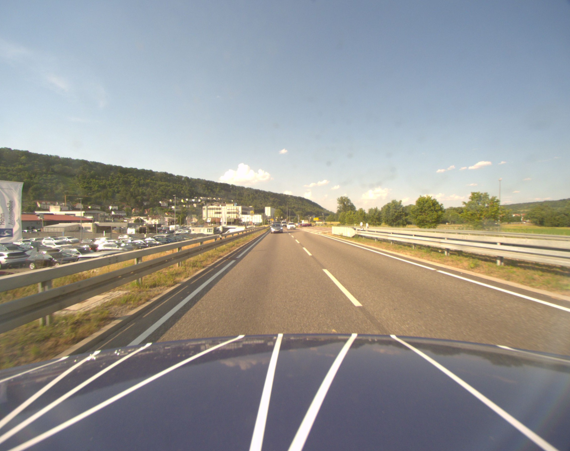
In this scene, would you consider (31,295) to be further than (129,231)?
No

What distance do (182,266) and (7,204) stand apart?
55.1 feet

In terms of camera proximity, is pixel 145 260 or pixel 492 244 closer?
pixel 145 260

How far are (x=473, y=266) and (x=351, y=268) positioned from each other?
4.20 m

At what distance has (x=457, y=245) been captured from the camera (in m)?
7.84

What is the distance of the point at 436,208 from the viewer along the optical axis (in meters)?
50.7

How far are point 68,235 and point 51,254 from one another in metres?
49.4

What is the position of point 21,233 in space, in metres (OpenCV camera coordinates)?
(-17.64, 0.51, 14.31)

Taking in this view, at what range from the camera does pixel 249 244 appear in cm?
1634

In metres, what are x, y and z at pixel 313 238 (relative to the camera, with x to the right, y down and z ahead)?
(3.02, 1.37, 23.36)

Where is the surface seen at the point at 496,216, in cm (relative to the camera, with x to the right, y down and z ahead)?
(3329, -150, 3524)

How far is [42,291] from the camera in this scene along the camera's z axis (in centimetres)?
285

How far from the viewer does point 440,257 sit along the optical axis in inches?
393

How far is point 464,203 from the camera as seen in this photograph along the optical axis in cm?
3894

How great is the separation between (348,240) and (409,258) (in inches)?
285

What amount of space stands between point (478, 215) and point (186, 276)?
47702mm

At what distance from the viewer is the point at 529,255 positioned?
561 centimetres

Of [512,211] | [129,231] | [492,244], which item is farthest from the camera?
[129,231]

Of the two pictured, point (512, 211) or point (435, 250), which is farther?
point (512, 211)

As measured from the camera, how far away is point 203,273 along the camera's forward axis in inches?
275

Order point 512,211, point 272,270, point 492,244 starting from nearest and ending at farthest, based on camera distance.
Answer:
point 272,270
point 492,244
point 512,211

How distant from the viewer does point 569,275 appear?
471 cm

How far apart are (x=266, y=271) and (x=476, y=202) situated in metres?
44.8
